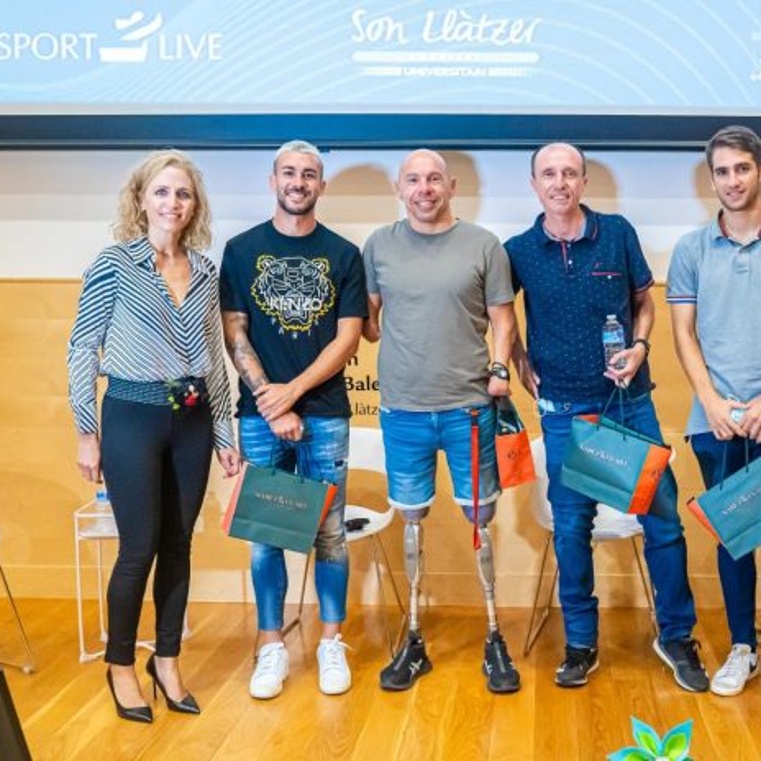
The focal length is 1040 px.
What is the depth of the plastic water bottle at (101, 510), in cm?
368.2
